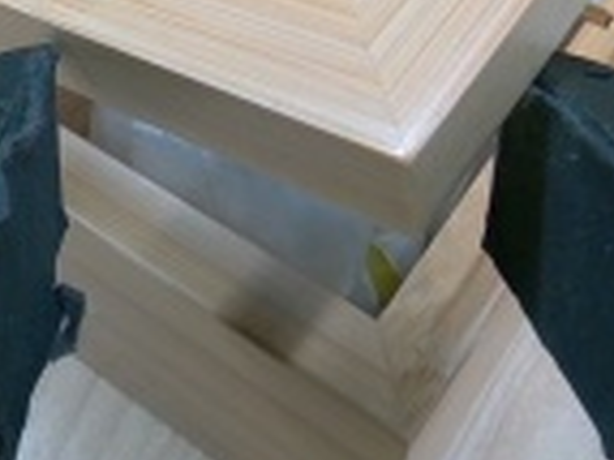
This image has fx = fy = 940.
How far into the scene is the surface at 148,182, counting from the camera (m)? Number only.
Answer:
0.139
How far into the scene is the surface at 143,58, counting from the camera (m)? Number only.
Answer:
0.099
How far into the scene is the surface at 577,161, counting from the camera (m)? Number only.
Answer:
0.089
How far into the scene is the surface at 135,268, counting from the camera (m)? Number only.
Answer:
0.137
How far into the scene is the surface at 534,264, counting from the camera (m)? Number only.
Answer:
0.100
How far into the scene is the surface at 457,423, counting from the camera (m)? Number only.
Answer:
0.199
